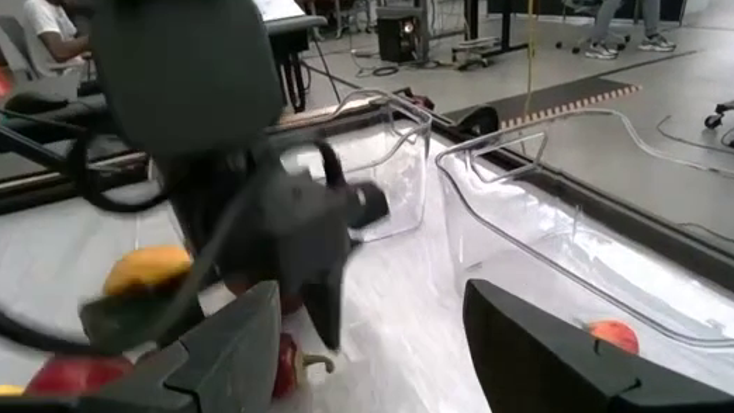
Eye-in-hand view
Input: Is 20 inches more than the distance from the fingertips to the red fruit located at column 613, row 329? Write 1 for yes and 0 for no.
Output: 1
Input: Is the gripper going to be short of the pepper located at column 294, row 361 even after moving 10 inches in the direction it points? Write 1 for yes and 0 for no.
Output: 0
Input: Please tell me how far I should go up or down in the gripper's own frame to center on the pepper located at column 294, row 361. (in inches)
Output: About 5.6 inches down.
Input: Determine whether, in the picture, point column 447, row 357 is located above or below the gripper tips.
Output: Point column 447, row 357 appears below the gripper tips in the picture.
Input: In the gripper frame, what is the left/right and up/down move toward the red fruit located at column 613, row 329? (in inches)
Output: Go 6.8 inches right and 4.3 inches down.
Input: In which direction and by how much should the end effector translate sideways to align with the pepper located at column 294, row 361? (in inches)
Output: Just about 1.3 inches left.
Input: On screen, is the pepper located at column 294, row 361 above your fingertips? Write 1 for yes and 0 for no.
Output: 0.
